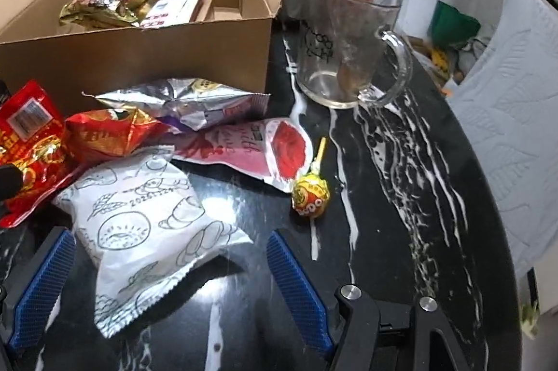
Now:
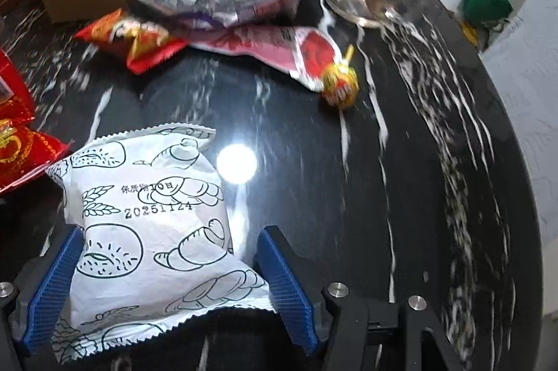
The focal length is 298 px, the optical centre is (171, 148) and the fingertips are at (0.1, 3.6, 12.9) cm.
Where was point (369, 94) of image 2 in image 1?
[341, 193]
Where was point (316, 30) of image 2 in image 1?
[288, 120]
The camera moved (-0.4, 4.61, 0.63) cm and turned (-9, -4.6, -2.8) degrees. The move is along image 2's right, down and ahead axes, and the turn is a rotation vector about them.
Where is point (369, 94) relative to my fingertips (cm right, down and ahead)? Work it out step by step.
In image 1: (341, 193)
Lens distortion: too large to triangulate
Depth ≈ 17.1 cm
Right of the camera ≈ 13.8 cm
Down from the camera ≈ -3.8 cm
Offset = (right, down, depth) − fingertips = (13.8, -3.8, 17.1) − (0.1, 3.6, 12.9) = (13.7, -7.4, 4.2) cm
If I closed now, would that point be between the fingertips? no
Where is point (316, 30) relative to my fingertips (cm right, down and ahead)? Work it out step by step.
In image 1: (288, 120)
Lens distortion: too large to triangulate
Depth ≈ 20.4 cm
Right of the camera ≈ 11.7 cm
Down from the camera ≈ -9.5 cm
Offset = (right, down, depth) − fingertips = (11.7, -9.5, 20.4) − (0.1, 3.6, 12.9) = (11.6, -13.1, 7.5) cm
If I closed now, would that point be between the fingertips? no
